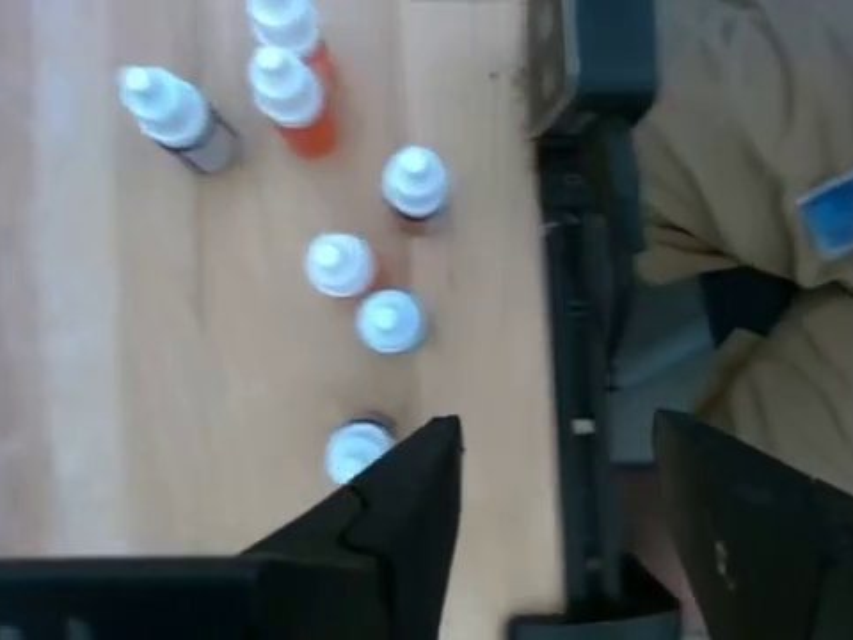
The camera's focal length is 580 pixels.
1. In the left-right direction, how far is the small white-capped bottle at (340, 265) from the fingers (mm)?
Left by 52 mm
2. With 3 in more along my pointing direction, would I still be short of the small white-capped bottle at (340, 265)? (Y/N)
N
